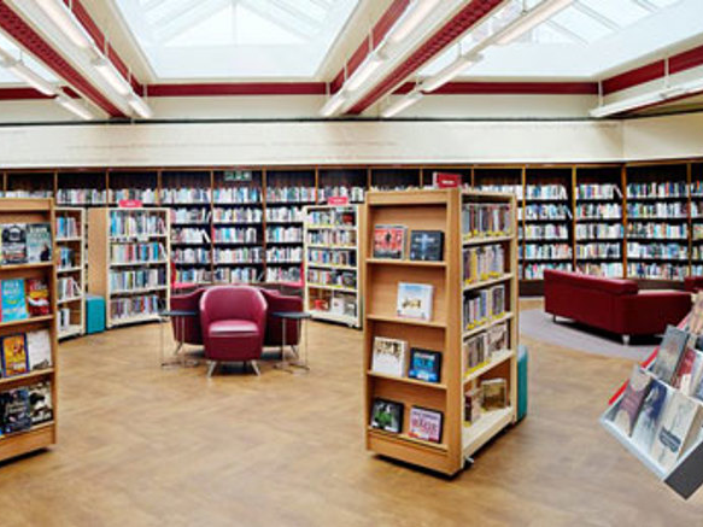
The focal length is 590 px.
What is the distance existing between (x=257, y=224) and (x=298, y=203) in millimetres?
931

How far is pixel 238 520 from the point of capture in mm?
3266

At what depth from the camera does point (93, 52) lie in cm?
638

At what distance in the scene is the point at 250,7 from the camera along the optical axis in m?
11.0

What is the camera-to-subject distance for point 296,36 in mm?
11238

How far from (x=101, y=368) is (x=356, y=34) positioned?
5.76 m

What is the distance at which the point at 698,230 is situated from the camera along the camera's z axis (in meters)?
11.4

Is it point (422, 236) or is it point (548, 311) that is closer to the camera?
point (422, 236)

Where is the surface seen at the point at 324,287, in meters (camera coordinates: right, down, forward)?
(-0.45, 0.40, 9.80)

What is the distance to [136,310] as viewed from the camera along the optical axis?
959cm

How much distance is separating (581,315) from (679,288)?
4223 millimetres

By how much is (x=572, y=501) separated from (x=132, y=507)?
102 inches

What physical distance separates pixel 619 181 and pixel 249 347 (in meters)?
9.37

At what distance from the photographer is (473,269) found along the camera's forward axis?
13.7 ft

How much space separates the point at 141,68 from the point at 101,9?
2866mm

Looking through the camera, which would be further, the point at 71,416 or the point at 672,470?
the point at 71,416

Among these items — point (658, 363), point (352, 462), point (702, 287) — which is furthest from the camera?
point (702, 287)

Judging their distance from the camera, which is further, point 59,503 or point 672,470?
point 59,503

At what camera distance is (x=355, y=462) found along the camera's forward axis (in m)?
4.10

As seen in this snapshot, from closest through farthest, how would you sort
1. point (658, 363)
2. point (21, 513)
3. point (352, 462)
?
point (658, 363) → point (21, 513) → point (352, 462)

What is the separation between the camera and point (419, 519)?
10.8 ft

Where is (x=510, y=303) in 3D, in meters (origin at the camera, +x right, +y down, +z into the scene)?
(1.32, 0.33, 4.93)

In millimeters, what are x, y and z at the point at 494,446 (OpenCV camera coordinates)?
(1060, 1357, 4374)
